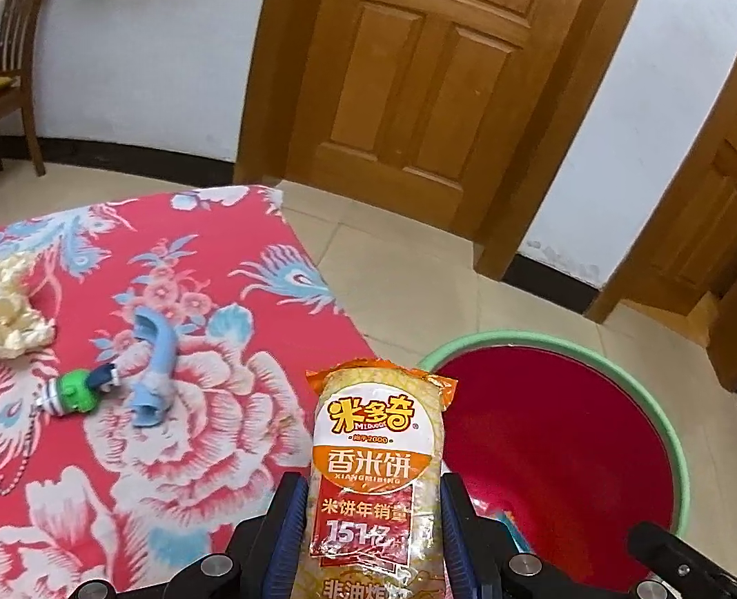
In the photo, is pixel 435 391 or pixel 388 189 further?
pixel 388 189

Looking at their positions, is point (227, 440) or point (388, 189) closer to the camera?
point (227, 440)

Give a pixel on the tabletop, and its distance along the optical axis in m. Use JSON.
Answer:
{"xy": [61, 557], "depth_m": 0.119}

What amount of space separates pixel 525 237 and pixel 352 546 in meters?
1.367

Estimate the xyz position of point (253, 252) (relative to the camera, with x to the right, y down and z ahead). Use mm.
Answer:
(-84, -36, 305)

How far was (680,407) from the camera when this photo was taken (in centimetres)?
121.8

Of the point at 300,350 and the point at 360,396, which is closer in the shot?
the point at 360,396

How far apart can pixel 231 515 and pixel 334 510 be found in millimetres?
85

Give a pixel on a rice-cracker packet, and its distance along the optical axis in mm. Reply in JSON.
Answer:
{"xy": [375, 510], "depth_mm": 100}

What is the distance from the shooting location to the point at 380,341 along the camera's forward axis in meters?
1.071

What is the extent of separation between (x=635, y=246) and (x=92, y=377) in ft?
4.879

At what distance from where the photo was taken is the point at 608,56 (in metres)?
0.913

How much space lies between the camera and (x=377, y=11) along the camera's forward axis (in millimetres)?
1173

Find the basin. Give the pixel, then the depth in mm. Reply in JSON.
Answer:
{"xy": [678, 454], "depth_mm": 257}

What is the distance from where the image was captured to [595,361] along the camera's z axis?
13.14 inches

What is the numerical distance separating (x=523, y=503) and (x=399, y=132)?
1289 millimetres

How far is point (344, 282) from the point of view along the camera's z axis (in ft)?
3.994

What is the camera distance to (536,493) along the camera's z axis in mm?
424

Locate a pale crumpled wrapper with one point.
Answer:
(2, 310)

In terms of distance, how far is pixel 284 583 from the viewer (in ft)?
0.256

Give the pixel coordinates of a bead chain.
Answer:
(74, 394)

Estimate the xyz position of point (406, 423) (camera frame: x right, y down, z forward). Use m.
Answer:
(0.011, 0.035, 0.118)
